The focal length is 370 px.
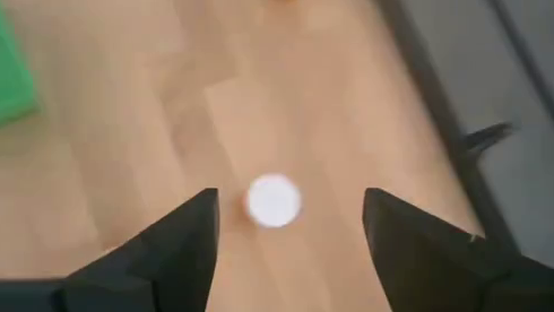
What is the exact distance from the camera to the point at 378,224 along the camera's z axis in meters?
0.09

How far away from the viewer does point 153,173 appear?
349 millimetres

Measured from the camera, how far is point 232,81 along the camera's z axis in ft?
1.27

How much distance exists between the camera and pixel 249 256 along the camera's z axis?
1.176 feet

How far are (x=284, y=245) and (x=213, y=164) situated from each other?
108 mm

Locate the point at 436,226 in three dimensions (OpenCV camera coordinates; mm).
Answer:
(33, 15, 79)

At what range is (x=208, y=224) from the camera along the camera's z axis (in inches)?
4.02

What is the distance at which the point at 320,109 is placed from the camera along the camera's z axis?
40.8 cm

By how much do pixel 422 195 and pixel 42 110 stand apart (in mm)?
403

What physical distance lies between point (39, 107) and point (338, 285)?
1.111ft

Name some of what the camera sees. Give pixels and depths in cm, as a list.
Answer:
- white cap [274, 200]: 30.8 cm

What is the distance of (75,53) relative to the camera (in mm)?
351

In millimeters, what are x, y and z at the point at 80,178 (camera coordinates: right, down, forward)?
(-184, 21, 331)

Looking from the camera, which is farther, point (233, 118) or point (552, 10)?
point (552, 10)

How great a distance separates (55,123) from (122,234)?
0.406 feet

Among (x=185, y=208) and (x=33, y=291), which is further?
(x=185, y=208)

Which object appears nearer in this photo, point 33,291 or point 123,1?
point 33,291

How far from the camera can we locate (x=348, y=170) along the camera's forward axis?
0.40m
